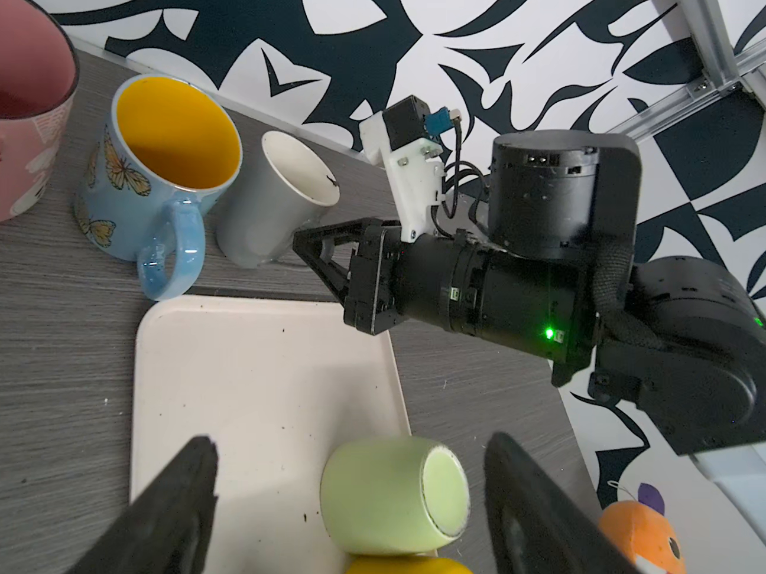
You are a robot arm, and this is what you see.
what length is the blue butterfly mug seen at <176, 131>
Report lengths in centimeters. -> 12.9 cm
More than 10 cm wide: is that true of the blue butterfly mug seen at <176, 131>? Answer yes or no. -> no
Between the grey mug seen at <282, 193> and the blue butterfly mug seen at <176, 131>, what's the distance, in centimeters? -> 8.8 cm
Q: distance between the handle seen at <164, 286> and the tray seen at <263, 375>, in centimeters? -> 12.7 cm
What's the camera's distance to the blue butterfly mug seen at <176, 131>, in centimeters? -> 29.2 cm
